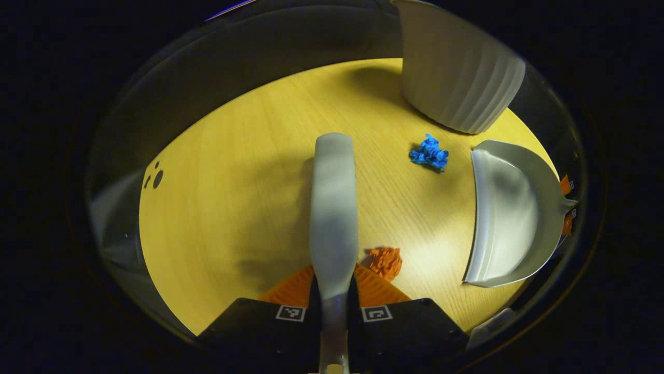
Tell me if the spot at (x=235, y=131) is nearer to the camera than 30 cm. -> yes
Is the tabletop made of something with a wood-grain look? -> Yes, it has a wood grain.
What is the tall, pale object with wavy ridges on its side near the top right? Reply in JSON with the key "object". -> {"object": "ribbed bin or pot"}
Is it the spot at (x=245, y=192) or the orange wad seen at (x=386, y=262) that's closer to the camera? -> the orange wad seen at (x=386, y=262)
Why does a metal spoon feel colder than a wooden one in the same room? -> Metal conducts heat away from your hand faster than wood does, so it feels colder.
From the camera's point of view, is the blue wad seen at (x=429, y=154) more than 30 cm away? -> no
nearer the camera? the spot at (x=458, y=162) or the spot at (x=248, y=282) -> the spot at (x=248, y=282)
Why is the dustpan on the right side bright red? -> It isn't red; it's grey or white.
